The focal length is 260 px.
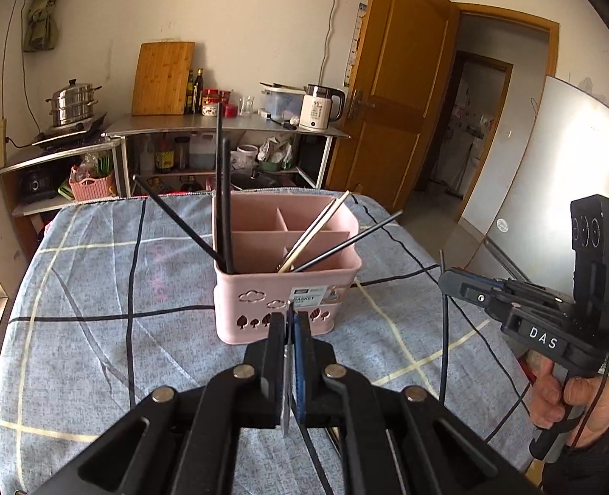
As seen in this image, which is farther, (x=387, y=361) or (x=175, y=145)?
(x=175, y=145)

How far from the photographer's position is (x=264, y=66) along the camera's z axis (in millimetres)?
1278

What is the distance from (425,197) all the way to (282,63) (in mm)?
2463

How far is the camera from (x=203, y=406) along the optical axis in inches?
2.33

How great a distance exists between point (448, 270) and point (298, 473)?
223mm

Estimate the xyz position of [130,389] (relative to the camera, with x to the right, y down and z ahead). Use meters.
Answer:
(-0.176, 0.146, 0.193)

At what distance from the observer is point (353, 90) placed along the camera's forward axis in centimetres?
124.4

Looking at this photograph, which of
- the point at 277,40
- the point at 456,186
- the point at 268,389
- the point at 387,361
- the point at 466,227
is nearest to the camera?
the point at 268,389

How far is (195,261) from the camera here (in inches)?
14.29

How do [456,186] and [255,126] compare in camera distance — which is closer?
[255,126]

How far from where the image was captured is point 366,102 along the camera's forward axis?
1.315 metres

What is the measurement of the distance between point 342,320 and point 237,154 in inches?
52.79

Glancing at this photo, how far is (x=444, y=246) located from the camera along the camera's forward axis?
6.977ft

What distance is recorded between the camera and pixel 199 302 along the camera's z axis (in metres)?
0.311

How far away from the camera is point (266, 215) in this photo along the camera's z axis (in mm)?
298

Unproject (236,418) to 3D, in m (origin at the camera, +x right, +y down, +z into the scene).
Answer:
(-0.019, 0.049, 0.062)

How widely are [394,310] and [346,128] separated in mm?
1275

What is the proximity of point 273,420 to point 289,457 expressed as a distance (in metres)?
0.189

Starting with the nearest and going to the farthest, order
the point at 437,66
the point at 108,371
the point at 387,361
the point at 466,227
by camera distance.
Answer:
1. the point at 108,371
2. the point at 387,361
3. the point at 437,66
4. the point at 466,227

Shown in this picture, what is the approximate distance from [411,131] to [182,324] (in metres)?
1.808

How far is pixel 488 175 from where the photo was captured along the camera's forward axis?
2.237m

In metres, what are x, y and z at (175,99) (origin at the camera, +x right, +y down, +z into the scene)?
(-0.684, -0.814, 1.124)

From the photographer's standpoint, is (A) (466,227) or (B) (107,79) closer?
(B) (107,79)
